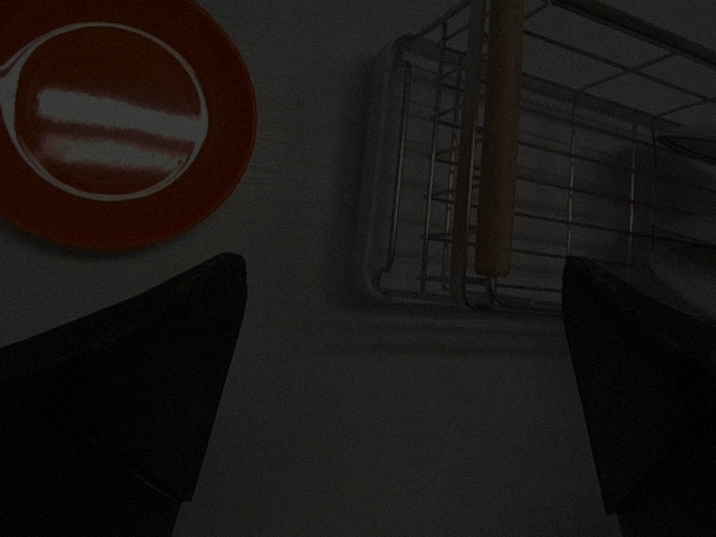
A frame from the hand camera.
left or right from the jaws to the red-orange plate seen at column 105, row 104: Left
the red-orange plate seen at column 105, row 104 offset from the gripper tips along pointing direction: 16.1 centimeters
